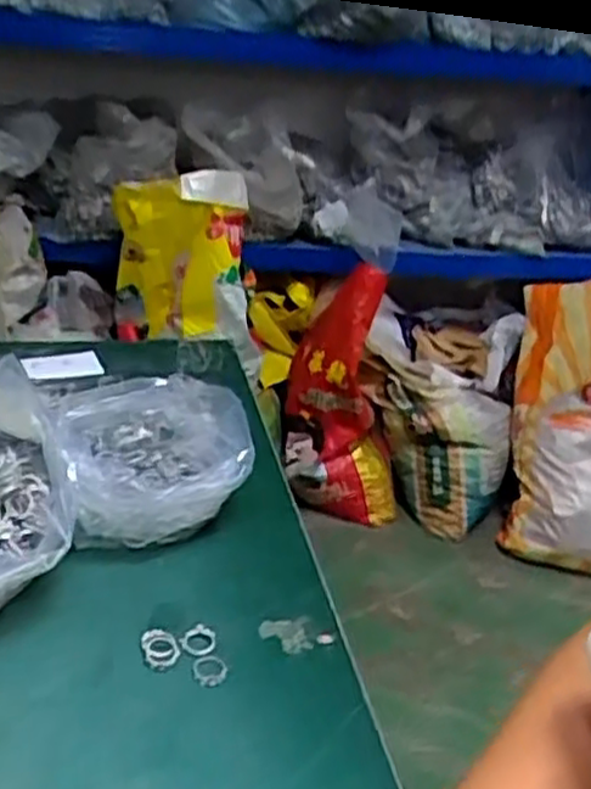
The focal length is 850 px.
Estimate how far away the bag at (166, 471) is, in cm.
65.7
